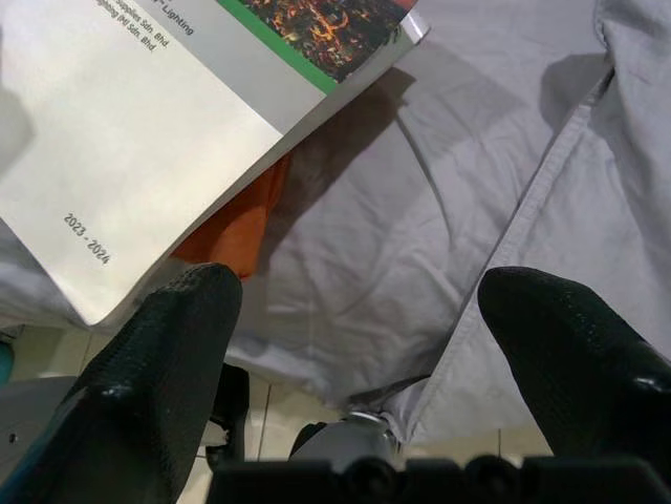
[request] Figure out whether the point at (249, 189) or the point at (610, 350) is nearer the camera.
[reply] The point at (610, 350)
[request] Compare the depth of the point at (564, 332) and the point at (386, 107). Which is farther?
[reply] The point at (386, 107)
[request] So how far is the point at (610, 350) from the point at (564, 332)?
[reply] ~0.8 cm
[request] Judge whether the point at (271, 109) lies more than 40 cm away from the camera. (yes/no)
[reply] No
